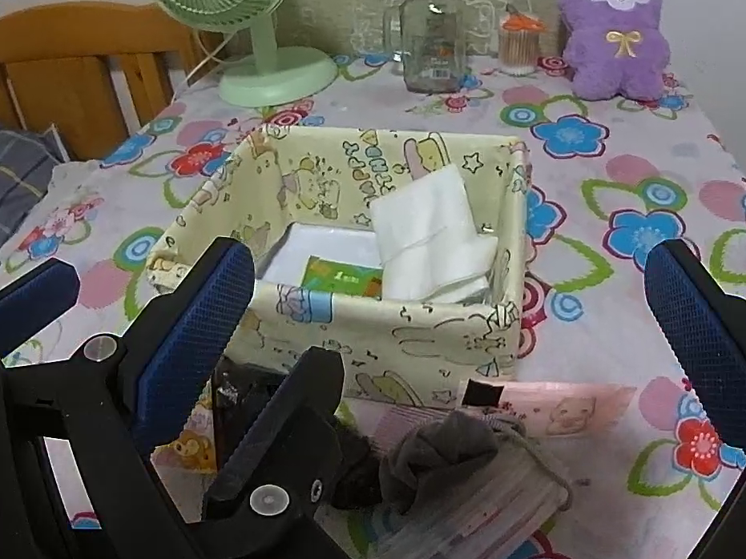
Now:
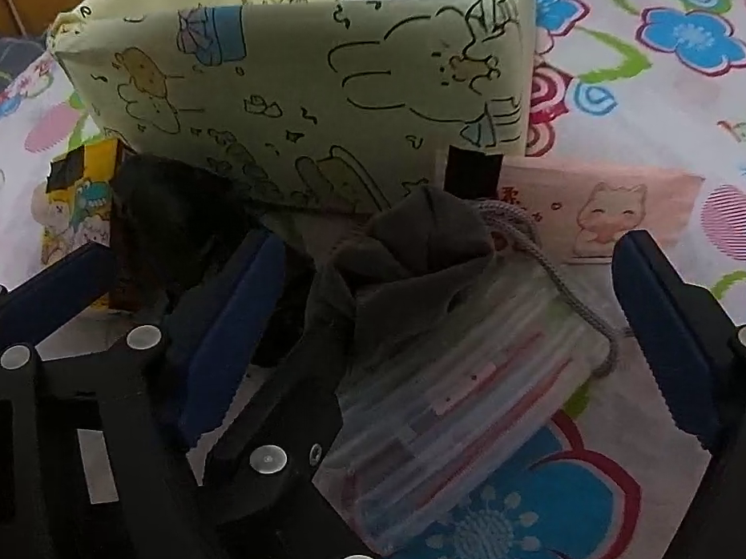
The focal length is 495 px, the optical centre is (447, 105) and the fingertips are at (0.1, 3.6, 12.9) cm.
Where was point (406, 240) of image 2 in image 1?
[446, 445]
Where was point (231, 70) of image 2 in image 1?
[317, 326]
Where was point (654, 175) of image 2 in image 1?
[603, 390]
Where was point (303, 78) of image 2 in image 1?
[371, 337]
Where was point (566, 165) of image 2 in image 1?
[544, 386]
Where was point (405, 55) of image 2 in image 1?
[446, 335]
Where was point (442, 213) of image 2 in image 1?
[468, 430]
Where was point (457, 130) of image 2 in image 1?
[474, 368]
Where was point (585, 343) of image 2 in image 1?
[553, 492]
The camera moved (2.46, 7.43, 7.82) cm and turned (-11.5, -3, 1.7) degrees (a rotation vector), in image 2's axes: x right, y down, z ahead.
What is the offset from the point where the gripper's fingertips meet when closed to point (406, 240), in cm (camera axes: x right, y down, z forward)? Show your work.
Same point in image 1: (446, 445)
Lens distortion: too large to triangulate
Depth ≈ 12.8 cm
Right of the camera = (x - centre x) * depth / focal length = (406 - 447) * 12.8 / 495 = -1.1 cm
Down from the camera = (y - centre y) * depth / focal length = (240 - 105) * 12.8 / 495 = 3.5 cm
From the fingertips = (right, down, depth) - fingertips = (-1.1, 3.5, 12.8) - (0.1, 3.6, 12.9) = (-1.2, -0.1, -0.1) cm
Between the fingers? yes
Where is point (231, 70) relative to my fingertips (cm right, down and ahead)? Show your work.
Same point in image 1: (317, 326)
Lens distortion: too large to triangulate
Depth ≈ 15.5 cm
Right of the camera ≈ -7.3 cm
Down from the camera ≈ -1.2 cm
From the fingertips = (right, down, depth) - fingertips = (-7.3, -1.2, 15.5) - (0.1, 3.6, 12.9) = (-7.4, -4.8, 2.6) cm
Between the fingers? no
